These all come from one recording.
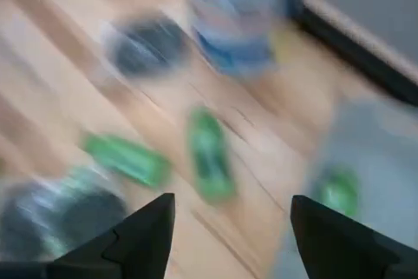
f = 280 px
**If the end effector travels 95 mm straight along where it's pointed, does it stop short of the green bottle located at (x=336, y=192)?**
yes

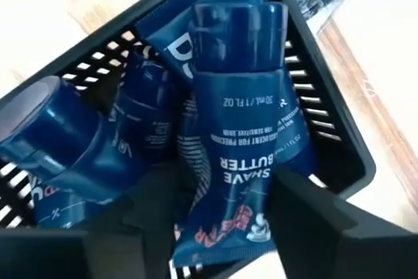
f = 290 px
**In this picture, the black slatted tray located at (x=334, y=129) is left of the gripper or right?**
right

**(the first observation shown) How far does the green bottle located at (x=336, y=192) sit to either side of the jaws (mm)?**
right: 118 mm

